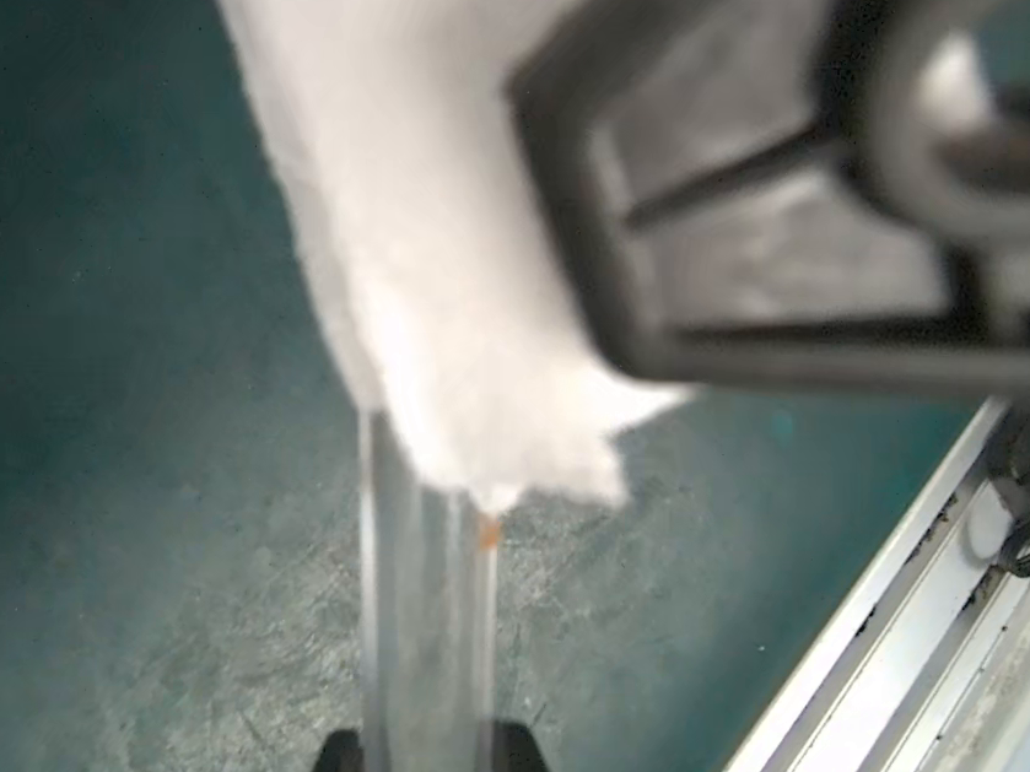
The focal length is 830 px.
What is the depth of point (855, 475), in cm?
27.5
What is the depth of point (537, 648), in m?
0.228
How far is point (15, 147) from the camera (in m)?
0.191
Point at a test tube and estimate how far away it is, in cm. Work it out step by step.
Position in the image: (426, 669)
Edges: (363, 727), (491, 727)
Size in the image = 491 - 363 = 128 px
True size: about 1.4 cm
Distance from the camera = focal length * true size / size in the image = 830 * 1.4 / 128 = 9.1 cm
